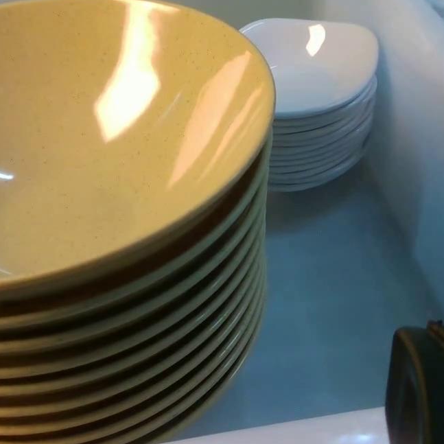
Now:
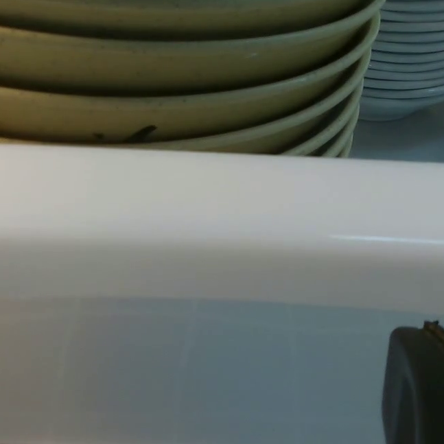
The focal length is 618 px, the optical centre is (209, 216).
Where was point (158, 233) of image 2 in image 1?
out of view
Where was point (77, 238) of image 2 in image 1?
out of view
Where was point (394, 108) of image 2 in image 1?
[308, 187]
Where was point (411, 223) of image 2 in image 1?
out of view
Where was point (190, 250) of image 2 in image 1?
out of view
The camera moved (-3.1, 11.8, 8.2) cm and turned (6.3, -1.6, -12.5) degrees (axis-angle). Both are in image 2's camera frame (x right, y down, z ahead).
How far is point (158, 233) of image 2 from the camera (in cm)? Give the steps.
Match in image 1: out of view, so can't triangulate
Depth by eye: about 12.5 cm
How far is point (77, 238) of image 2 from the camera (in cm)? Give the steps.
Match in image 1: out of view, so can't triangulate
Depth by eye: about 12.5 cm
